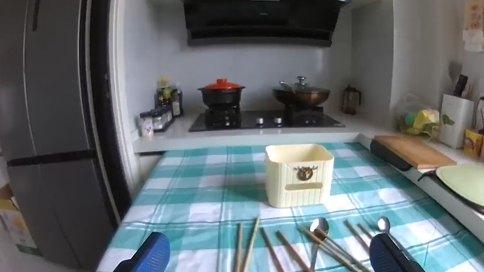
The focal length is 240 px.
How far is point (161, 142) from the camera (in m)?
0.947
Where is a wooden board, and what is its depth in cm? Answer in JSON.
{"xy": [413, 150], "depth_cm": 78.2}
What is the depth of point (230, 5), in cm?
107.5
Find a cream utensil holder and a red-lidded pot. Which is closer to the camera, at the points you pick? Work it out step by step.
Cream utensil holder: pixel (299, 171), depth: about 56.5 cm
Red-lidded pot: pixel (219, 94), depth: about 113.9 cm
Compare the depths: 56.5 < 113.9
Closer to the camera: cream utensil holder
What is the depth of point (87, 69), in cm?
70.5
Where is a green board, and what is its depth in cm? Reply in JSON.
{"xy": [458, 180], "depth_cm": 56.1}
